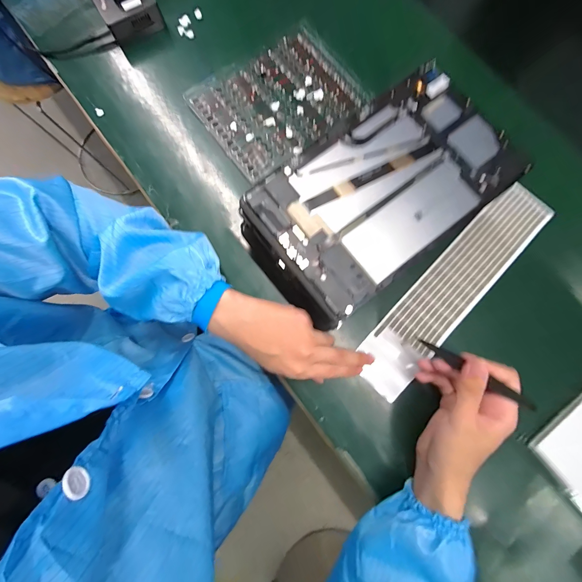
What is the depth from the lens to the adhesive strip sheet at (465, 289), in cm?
34.1
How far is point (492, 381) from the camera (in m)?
0.257
